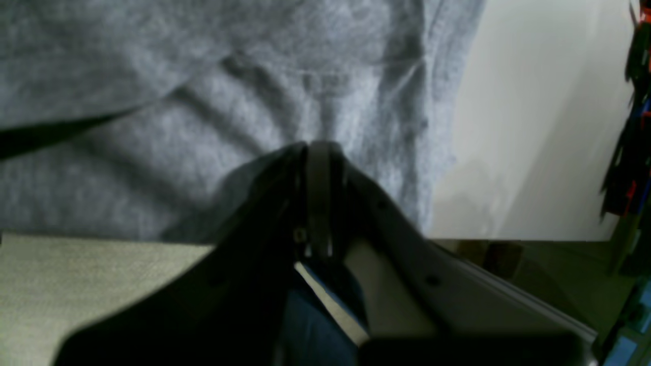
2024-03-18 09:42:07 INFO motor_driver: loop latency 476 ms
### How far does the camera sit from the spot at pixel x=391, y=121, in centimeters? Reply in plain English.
13.9 cm, roughly.

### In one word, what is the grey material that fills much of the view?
Fabric

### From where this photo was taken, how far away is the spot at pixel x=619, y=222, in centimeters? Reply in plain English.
Somewhere near 61.7 cm.

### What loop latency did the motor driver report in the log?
The motor driver reported a loop latency of 476 ms.

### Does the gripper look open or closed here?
It looks closed

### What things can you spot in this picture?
Grey fabric, a pale surface, dark gripper parts

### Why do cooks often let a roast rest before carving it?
Resting helps the meat hold on to its juices when it is cut.

